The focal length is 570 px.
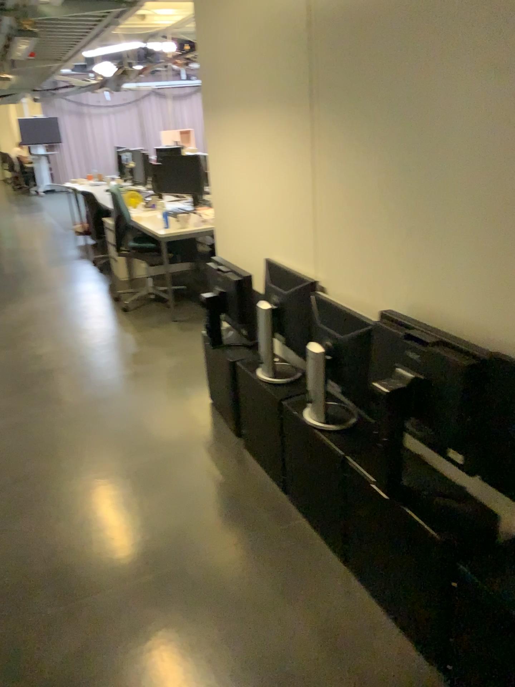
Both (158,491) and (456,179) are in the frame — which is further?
(158,491)

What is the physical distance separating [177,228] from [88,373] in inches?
64.2

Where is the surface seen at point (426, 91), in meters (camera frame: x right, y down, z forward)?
(0.44, -0.63, 1.47)

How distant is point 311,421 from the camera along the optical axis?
2.11m

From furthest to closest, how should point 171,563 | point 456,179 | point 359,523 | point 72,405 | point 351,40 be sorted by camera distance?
point 72,405 > point 171,563 > point 359,523 > point 351,40 > point 456,179

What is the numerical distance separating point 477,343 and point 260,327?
1058mm

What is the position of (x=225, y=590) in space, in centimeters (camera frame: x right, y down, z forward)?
(-11, 88, 197)

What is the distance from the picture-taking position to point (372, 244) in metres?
1.83

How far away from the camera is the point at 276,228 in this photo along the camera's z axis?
2.41 metres

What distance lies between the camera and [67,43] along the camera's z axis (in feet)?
13.3

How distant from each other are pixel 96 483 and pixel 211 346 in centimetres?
86

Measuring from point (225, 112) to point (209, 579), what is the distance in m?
1.99

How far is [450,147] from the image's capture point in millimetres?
1435

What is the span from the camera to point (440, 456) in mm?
1635

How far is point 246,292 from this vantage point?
2.59 metres

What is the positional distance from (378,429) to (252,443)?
3.66ft

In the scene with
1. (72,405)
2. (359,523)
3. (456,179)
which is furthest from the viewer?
(72,405)

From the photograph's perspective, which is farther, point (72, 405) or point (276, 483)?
point (72, 405)

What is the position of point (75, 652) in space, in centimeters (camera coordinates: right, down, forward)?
(-56, 98, 178)

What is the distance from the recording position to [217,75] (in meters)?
2.63

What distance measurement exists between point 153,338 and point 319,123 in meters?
2.71

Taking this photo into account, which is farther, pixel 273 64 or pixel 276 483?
pixel 276 483

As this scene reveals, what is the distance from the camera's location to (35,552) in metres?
2.21
